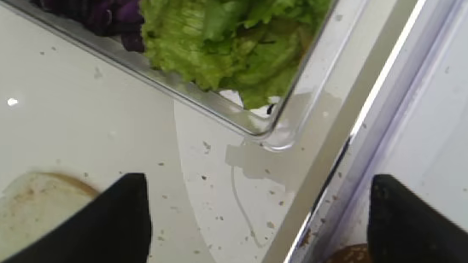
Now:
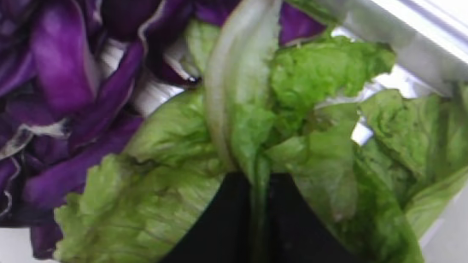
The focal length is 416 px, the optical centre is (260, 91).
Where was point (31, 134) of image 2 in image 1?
out of view
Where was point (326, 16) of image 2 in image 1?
out of view
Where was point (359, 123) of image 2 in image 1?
out of view
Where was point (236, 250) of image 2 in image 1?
on the gripper
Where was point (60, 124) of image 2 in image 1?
out of view
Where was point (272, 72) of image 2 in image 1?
out of view
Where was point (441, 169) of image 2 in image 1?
out of view
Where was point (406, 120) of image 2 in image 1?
out of view
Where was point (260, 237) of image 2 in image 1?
on the gripper
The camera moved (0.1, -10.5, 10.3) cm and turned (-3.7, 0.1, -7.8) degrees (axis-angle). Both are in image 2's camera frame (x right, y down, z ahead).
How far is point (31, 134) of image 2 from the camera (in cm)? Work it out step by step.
In image 1: out of view, so can't triangulate
Depth by eye ≈ 14.2 cm
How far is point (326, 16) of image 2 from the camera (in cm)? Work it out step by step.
In image 1: out of view, so can't triangulate
Depth by eye ≈ 13.1 cm
